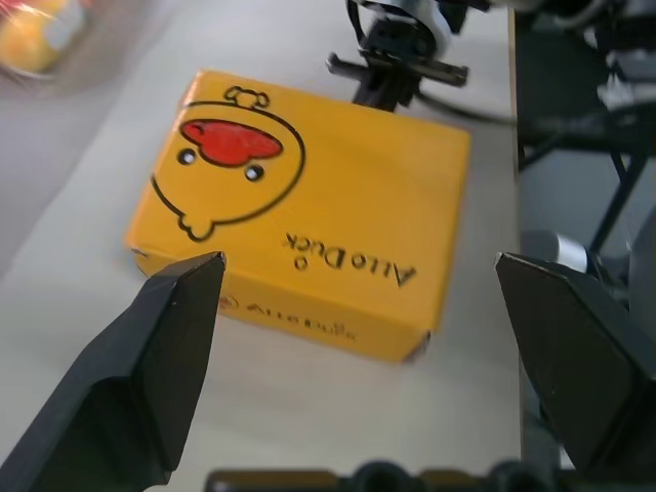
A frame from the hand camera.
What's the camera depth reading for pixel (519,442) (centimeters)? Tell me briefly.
It's 25.6 centimeters away.
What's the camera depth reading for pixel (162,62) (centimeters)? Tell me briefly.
It's 39.0 centimeters away.
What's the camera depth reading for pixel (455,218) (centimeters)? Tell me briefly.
It's 24.8 centimeters away.
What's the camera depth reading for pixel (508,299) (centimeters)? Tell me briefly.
It's 9.9 centimeters away.
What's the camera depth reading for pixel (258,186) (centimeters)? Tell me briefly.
It's 25.2 centimeters away.
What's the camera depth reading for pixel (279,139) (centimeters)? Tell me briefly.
It's 26.7 centimeters away.
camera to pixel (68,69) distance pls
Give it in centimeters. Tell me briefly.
The camera is 37.1 centimeters from pixel (68,69).
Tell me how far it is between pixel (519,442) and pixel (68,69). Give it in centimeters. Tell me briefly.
I get 48.1 centimeters.
